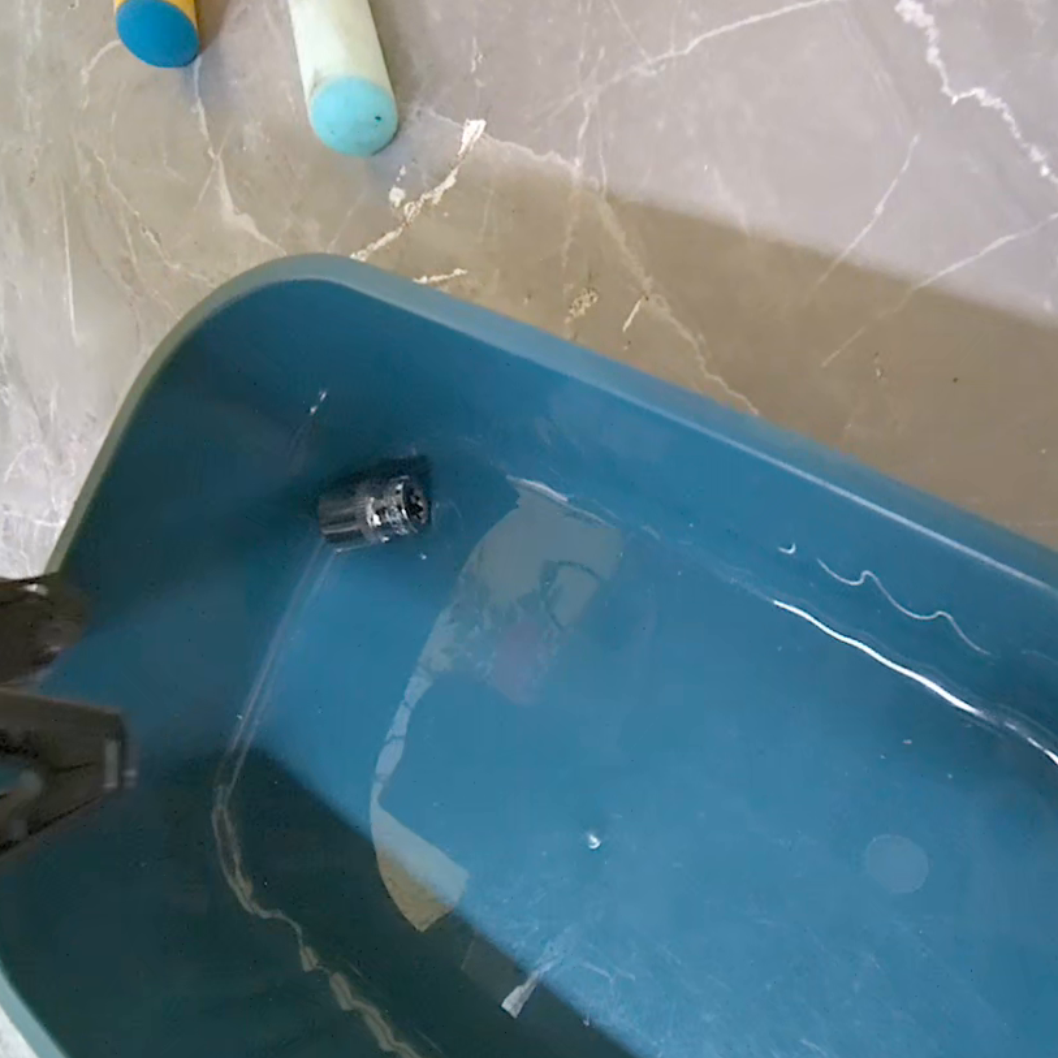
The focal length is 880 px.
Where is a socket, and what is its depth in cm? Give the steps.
Position in the image: (375, 508)
Edges: (318, 521), (428, 492)
Size in the image = √((428 - 318)² + (521 - 492)²) = 114 px
Real size ≈ 3.2 cm
Distance = focal length · real size / size in the image = 880 · 3.2 / 114 = 24.7 cm
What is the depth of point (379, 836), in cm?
23.1
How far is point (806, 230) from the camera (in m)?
0.21
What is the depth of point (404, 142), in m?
0.27
